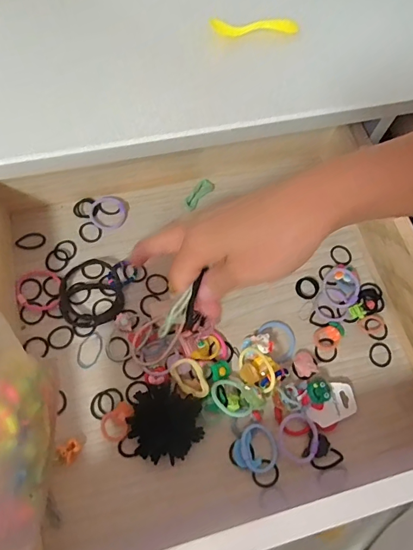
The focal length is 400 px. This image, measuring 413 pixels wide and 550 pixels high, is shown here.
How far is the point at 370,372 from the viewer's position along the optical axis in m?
0.343

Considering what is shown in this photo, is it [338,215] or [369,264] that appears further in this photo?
[369,264]

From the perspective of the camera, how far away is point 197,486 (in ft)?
0.988

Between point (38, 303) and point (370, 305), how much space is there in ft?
0.966

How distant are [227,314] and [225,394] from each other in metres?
0.073

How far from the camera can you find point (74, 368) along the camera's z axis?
330 millimetres

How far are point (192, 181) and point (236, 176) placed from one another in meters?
0.045

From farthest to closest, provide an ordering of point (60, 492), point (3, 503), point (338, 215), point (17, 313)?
point (17, 313), point (60, 492), point (338, 215), point (3, 503)

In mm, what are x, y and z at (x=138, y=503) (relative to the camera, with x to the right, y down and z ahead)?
(-50, 169, 295)

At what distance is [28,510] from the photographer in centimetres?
18.3

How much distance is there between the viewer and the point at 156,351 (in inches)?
13.28

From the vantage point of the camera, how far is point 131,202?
0.391 meters

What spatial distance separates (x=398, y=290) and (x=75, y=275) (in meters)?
0.284

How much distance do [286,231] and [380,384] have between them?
193 mm

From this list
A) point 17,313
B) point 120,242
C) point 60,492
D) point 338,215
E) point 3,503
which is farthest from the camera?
point 120,242

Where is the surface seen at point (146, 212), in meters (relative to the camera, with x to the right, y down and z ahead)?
(-0.058, -0.060, 0.387)

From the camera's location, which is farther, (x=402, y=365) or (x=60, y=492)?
(x=402, y=365)

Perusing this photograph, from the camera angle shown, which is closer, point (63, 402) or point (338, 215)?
point (338, 215)

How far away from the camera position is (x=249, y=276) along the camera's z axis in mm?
247

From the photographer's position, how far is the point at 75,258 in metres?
0.365

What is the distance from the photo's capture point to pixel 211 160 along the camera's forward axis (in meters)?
0.408

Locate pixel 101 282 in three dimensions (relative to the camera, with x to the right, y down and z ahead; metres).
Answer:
(-0.094, 0.007, 0.358)

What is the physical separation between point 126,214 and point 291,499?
0.282m
